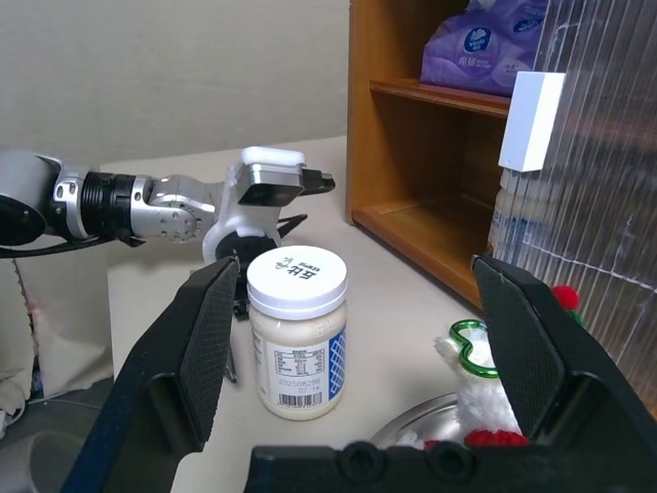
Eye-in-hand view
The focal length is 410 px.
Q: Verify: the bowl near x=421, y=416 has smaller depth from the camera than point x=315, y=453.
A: No.
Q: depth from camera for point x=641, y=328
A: Around 0.205 metres.
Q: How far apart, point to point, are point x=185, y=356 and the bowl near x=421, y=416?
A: Around 0.159 metres.
